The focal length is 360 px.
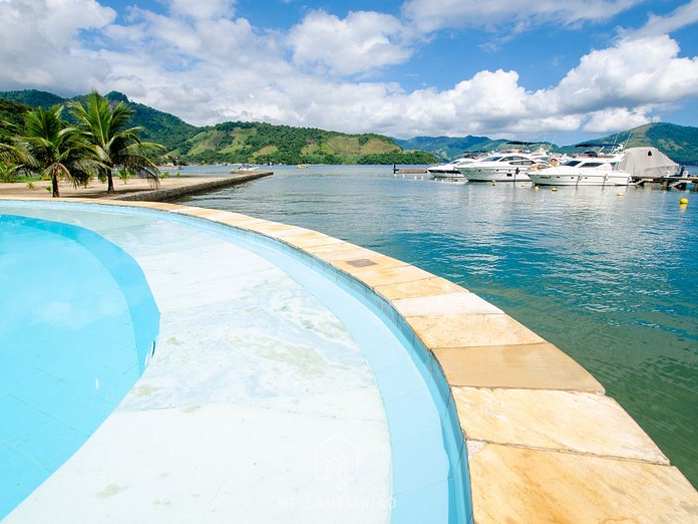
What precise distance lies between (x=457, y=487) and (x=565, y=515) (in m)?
0.45

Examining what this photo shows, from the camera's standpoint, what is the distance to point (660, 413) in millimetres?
3321

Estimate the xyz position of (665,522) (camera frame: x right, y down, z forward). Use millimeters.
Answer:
(1112, 917, 1304)

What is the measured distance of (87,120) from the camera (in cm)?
1653

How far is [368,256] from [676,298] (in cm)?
537

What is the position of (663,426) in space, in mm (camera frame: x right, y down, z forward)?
(2664, 1392, 3143)

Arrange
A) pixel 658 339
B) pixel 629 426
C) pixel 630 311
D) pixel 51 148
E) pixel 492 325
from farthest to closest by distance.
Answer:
pixel 51 148
pixel 630 311
pixel 658 339
pixel 492 325
pixel 629 426

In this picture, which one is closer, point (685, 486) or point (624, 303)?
point (685, 486)

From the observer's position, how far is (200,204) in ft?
62.9

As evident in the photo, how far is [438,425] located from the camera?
82.0 inches

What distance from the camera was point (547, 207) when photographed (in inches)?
797

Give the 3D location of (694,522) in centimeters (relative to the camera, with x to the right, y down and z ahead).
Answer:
(121, 92, 131)

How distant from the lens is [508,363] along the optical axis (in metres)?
2.34

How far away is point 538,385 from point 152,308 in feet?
11.6

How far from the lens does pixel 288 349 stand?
9.34ft

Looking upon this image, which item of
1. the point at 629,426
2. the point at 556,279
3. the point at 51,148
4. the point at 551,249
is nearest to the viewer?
the point at 629,426

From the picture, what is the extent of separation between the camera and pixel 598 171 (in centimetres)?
3330

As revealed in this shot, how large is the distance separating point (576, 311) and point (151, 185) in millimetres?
24363

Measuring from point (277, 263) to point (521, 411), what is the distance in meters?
3.95

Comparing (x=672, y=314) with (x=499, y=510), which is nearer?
(x=499, y=510)

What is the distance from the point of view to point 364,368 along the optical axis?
8.66 feet

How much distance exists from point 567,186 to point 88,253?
38.1m

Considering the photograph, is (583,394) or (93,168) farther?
(93,168)
